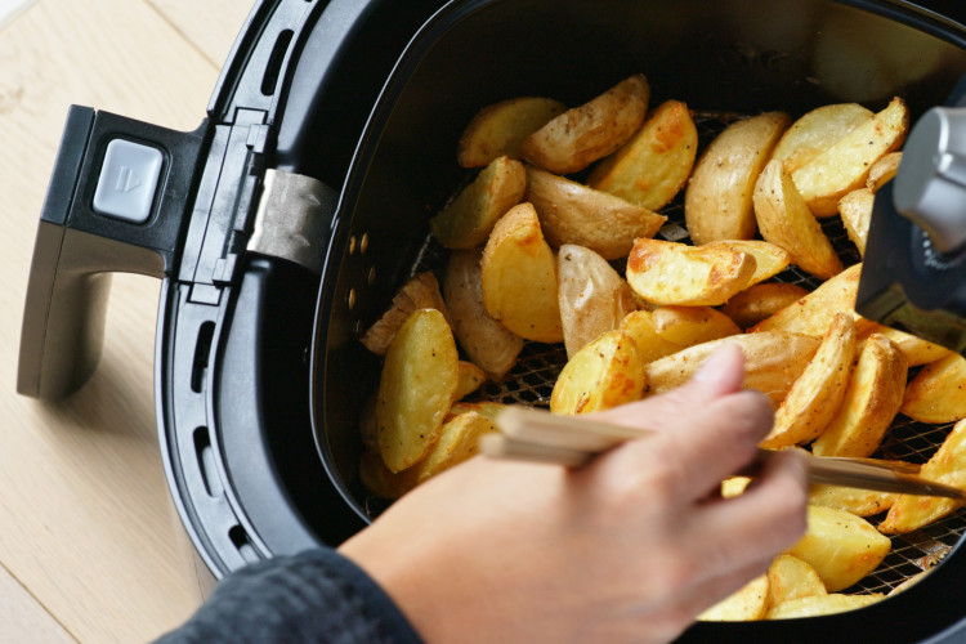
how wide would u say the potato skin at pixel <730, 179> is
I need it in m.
Just about 0.026 m.
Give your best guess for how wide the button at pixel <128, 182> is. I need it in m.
Around 0.021 m across.
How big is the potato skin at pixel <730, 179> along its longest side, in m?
Looks like 0.063 m.
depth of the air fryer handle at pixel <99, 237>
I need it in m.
Looks like 0.451 m.
